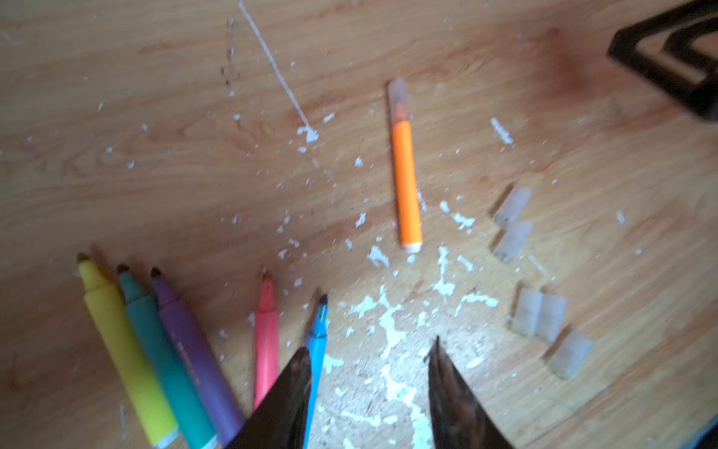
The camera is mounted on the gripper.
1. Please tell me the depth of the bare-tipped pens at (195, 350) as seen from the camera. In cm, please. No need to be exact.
16 centimetres
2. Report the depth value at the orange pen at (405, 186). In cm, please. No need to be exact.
20 centimetres
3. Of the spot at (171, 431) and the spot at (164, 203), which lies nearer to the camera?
the spot at (171, 431)
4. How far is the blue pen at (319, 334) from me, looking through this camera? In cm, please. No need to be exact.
17 centimetres
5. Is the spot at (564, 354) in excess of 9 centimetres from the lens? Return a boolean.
true
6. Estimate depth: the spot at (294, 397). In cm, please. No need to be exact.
7 centimetres
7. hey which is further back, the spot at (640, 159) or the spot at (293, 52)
the spot at (640, 159)
